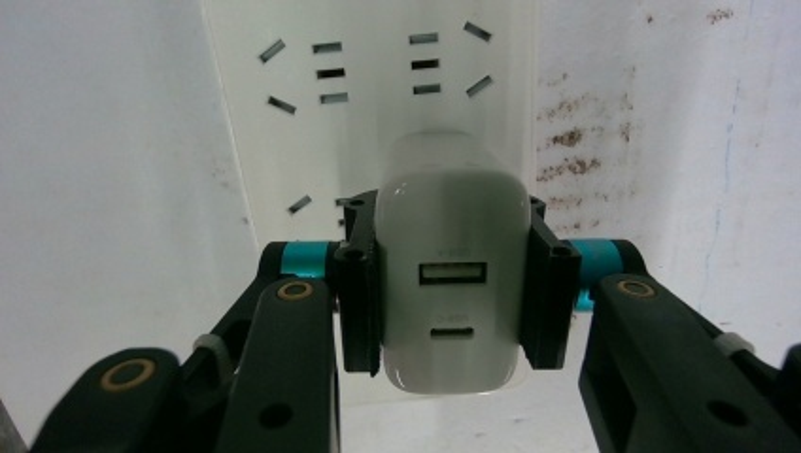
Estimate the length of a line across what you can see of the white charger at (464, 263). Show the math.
True size: about 3.0 cm
Opposite edges: (380, 263), (524, 263)
Size in the image = 524 - 380 = 144 px
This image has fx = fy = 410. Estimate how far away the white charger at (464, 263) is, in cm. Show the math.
Distance = focal length * true size / size in the image = 410 * 3.0 / 144 = 8.5 cm
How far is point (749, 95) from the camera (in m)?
0.143
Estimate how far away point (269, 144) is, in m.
0.115
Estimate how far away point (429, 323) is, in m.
0.090
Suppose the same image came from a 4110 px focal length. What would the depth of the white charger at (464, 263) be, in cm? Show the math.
Distance = focal length * true size / size in the image = 4110 * 3.0 / 144 = 85.6 cm
